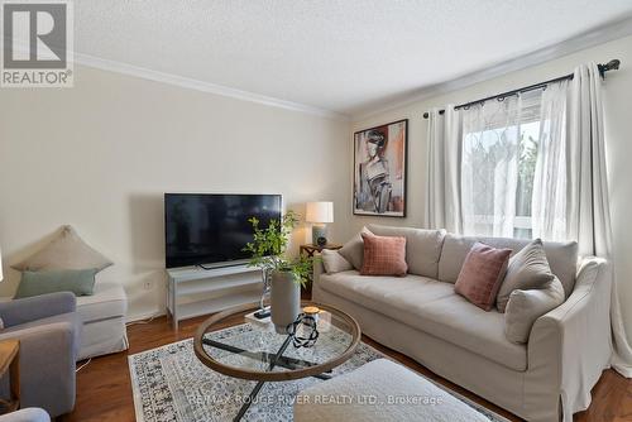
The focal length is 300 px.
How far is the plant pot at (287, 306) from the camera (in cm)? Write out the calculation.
Endpoints: (285, 271), (285, 333)
Actual size: about 36.9 cm
Apparent size = 333 - 271 = 62 px
Depth = focal length * actual size / apparent size = 300 * 36.9 / 62 = 178.5 cm
